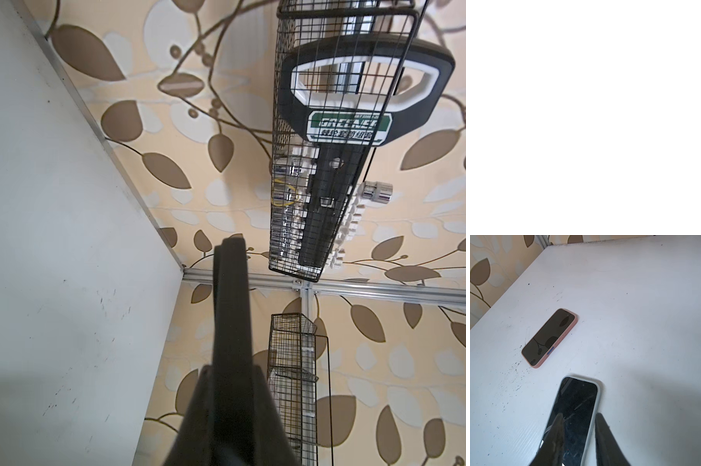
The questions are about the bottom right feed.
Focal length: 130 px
Input: How long would a straight line from point 618,350 to the pale-cased phone at 577,394 be? (Unit: millimetres) A rough figure will do.
Output: 104 mm
Input: How much deeper does the pink-cased phone at 550,335 sit in the image than the pale-cased phone at 577,394? (Unit: millimetres) A rough figure will do.
Output: 87 mm
Input: What's the distance to point 679,320 from the camera position? (Unit: millimetres) A rough figure will do.
Output: 230 mm
